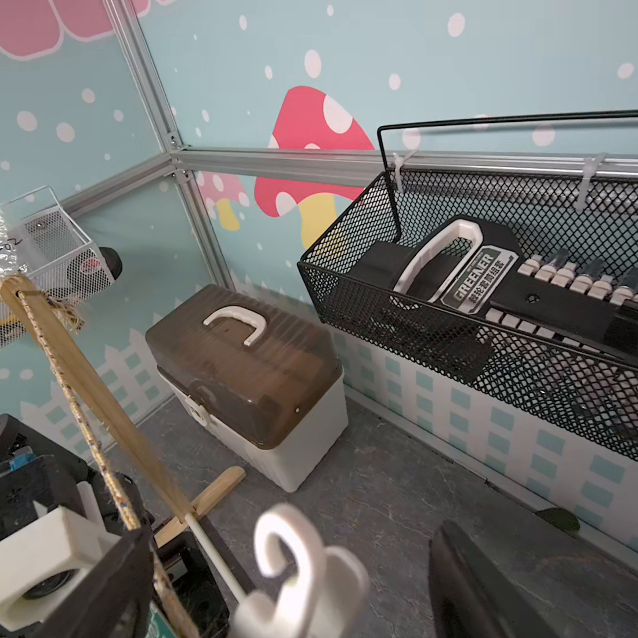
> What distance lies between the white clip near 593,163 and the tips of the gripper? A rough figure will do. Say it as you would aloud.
Three hundred fifty millimetres
